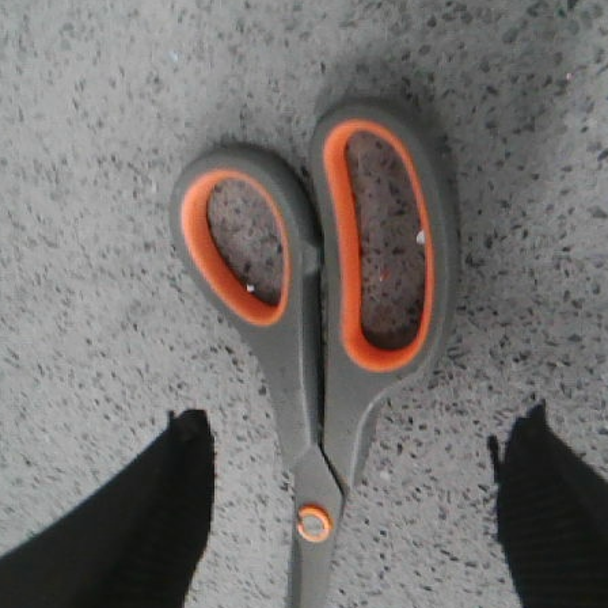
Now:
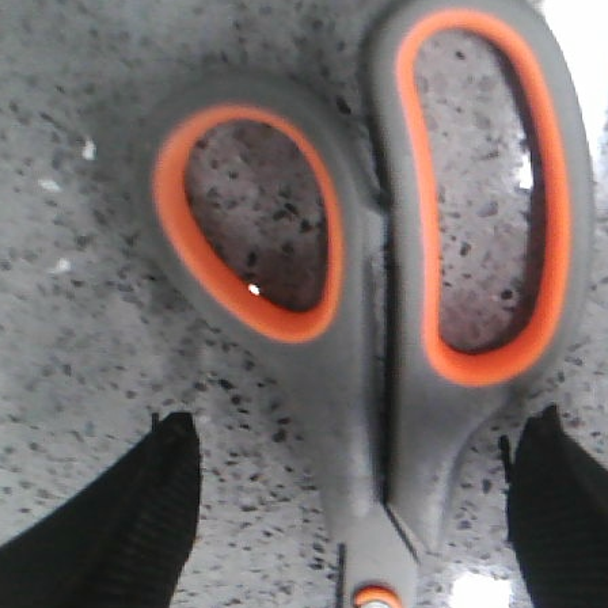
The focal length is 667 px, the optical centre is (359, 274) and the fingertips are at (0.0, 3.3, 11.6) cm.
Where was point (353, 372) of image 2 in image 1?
[297, 352]
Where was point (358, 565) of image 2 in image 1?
[303, 489]
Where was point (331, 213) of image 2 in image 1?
[284, 244]
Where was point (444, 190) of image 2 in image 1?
[369, 234]
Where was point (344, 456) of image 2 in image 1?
[293, 409]
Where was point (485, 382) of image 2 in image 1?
[381, 369]
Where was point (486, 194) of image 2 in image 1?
[397, 239]
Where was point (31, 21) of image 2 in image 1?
[124, 107]
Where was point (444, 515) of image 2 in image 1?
[360, 461]
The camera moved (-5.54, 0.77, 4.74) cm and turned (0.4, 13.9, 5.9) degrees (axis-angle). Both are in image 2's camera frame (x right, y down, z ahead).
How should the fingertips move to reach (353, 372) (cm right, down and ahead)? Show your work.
Match in image 1: (297, 352)
Lens distortion: small
Corrected for the turn = (297, 352) rotated by (-0.4, -13.9, -5.9) degrees = (136, 376)
Shift in x = 136 - 353 = -217 px
Pixels from centre = 136 - 359 = -223 px
Depth = (focal length * move right - pixels from centre * move ahead) / shift = (667 * (-5.54) - (-223) * 4.74) / (-217) = (-3695.18 - (-1057.02)) / (-217) = -2638.16 / (-217) = 12.2 cm
Right of the camera = (x - centre x) * depth / focal length = (353 - 359) * 12.2 / 667 = -0.1 cm
Down from the camera = (y - centre y) * depth / focal length = (372 - 274) * 12.2 / 667 = 1.8 cm
Offset = (right, down, depth) - fingertips = (-0.1, 1.8, 12.2) - (0.0, 3.3, 11.6) = (-0.1, -1.5, 0.6) cm
Between the fingers? maybe
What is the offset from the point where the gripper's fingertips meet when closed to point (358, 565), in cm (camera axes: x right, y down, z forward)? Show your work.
Match in image 1: (303, 489)
Lens distortion: small
Corrected for the turn = (303, 489) rotated by (-0.4, -13.9, -5.9) degrees = (158, 518)
Shift in x = 158 - 358 = -200 px
Pixels from centre = 158 - 359 = -201 px
Depth = (focal length * move right - pixels from centre * move ahead) / shift = (667 * (-5.54) - (-201) * 4.74) / (-200) = (-3695.18 - (-952.74)) / (-200) = -2742.44 / (-200) = 13.7 cm
Right of the camera = (x - centre x) * depth / focal length = (358 - 359) * 13.7 / 667 = 0.0 cm
Down from the camera = (y - centre y) * depth / focal length = (565 - 274) * 13.7 / 667 = 6.0 cm
Offset = (right, down, depth) - fingertips = (0.0, 6.0, 13.7) - (0.0, 3.3, 11.6) = (0.0, 2.7, 2.1) cm
Between the fingers? no
